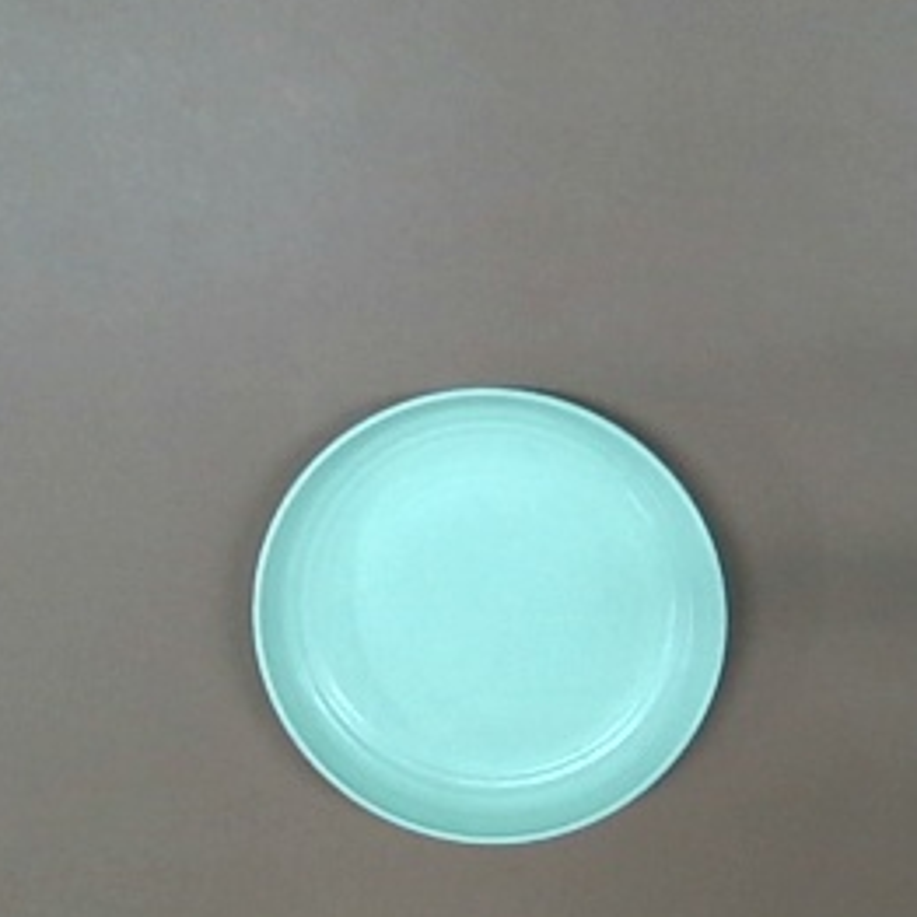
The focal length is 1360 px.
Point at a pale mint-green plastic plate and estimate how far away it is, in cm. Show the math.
Location: (491, 600)
Edges: (257, 616), (726, 616)
Size in the image = 726 - 257 = 469 px
Actual size ≈ 19.9 cm
Depth = focal length * actual size / size in the image = 1360 * 19.9 / 469 = 57.7 cm
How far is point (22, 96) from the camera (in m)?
0.565
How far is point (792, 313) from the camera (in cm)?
56.6
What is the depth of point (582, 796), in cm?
59.2
